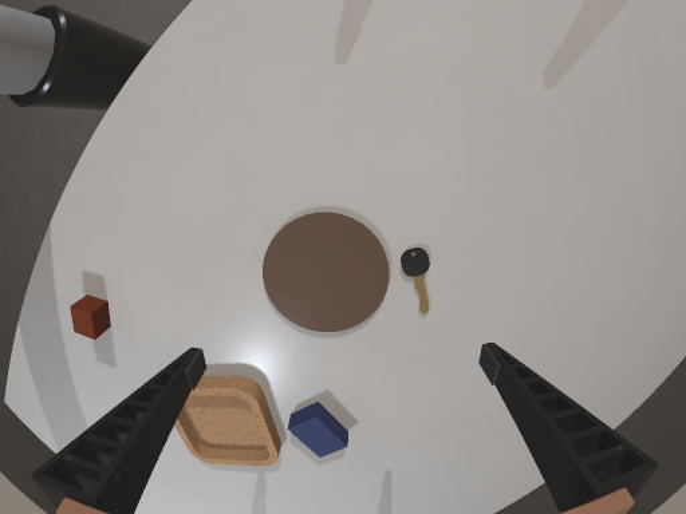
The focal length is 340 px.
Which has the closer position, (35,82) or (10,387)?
(35,82)

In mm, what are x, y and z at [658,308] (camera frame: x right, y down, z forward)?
(320, 52, 241)

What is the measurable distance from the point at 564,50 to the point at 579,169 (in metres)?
0.090

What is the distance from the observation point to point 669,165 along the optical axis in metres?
0.199

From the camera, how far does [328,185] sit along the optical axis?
0.707 ft

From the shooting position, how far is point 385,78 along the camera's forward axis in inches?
7.63

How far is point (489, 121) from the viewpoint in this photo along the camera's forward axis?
0.200 m

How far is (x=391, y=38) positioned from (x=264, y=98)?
9.0 centimetres

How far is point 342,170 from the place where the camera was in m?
0.212

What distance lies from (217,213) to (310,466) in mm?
256

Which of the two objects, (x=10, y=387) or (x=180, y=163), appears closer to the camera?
(x=180, y=163)

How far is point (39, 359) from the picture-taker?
0.274 m

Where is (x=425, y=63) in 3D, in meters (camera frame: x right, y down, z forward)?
(0.052, -0.123, 0.190)

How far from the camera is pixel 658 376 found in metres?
0.270

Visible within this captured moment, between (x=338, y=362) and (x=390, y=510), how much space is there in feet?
0.773

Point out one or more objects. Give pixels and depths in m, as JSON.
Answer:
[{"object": "coaster", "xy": [326, 272], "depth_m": 0.229}, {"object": "cube", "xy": [90, 316], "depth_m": 0.222}, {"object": "key", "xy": [417, 272], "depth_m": 0.229}, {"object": "block", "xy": [318, 430], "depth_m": 0.256}, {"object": "tray", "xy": [229, 423], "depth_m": 0.277}]

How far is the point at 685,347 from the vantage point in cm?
25.8

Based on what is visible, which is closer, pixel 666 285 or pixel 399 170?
pixel 399 170
